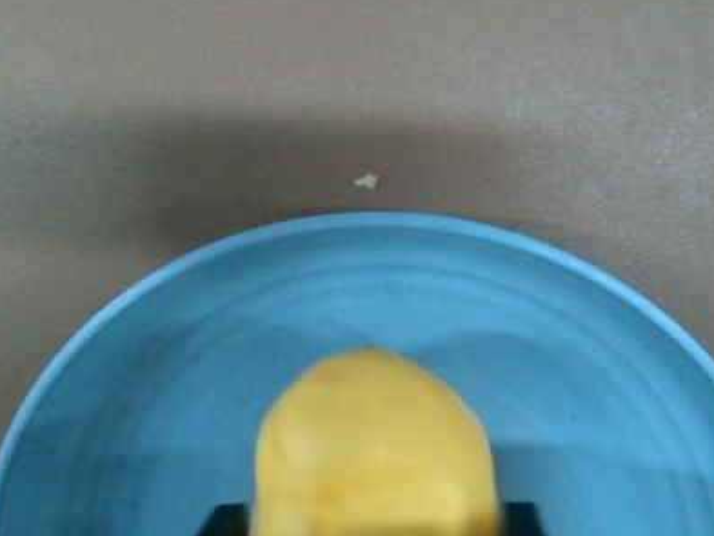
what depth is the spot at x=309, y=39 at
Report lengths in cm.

17.7 centimetres from the camera.

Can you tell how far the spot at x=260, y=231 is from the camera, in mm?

172 millimetres from the camera.

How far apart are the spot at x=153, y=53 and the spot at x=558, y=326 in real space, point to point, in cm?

The distance is about 12.3 centimetres.

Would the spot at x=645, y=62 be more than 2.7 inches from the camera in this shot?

Yes

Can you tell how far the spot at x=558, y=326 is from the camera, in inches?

6.8 inches from the camera.

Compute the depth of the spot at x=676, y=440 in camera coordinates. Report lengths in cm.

17.0 centimetres from the camera.

